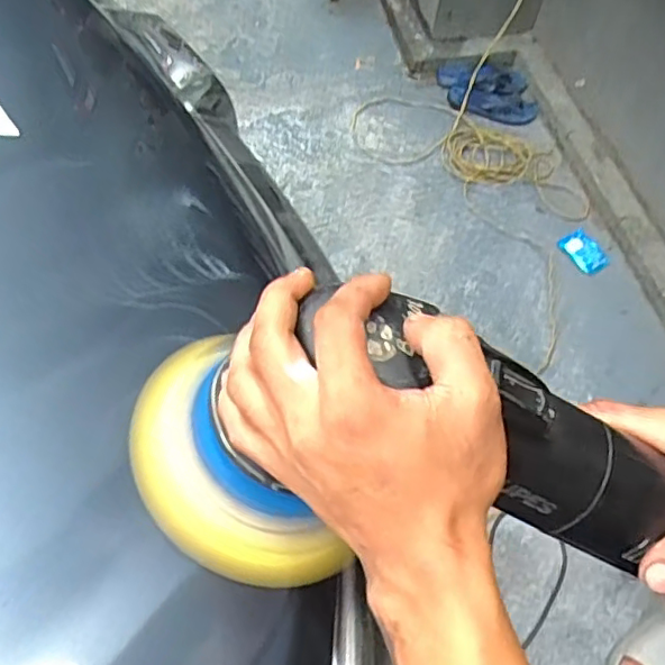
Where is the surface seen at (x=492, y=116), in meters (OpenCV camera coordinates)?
(0.403, -0.544, 1.667)

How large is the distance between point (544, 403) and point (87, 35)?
24.52 inches

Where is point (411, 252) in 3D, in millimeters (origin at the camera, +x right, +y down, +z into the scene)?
(183, -186, 1532)

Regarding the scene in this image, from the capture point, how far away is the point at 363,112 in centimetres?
169.0

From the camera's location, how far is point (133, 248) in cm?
44.5

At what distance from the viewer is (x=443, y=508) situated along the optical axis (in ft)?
0.885

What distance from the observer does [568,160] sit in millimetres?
1617

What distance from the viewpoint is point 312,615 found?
36.6cm

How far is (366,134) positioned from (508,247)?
1.507 ft

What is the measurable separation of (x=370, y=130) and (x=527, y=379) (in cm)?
143.9

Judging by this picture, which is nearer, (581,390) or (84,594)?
(84,594)

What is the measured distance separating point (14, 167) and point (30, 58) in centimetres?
18.1

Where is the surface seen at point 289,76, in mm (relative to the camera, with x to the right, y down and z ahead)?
(-113, -669, 1735)

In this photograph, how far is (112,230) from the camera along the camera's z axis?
0.447 metres

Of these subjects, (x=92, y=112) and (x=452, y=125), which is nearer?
(x=92, y=112)

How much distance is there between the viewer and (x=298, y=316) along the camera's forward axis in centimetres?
30.6

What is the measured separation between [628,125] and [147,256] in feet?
4.616

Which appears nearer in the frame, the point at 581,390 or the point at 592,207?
the point at 581,390

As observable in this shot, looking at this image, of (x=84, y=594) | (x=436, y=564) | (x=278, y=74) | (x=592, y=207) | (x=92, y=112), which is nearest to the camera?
(x=436, y=564)

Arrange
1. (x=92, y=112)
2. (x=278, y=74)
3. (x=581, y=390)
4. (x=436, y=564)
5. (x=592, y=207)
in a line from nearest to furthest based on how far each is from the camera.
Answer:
(x=436, y=564) < (x=92, y=112) < (x=581, y=390) < (x=592, y=207) < (x=278, y=74)

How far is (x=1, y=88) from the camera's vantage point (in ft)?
2.948

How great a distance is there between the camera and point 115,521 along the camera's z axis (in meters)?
0.358

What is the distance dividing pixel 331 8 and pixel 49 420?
172.2 cm
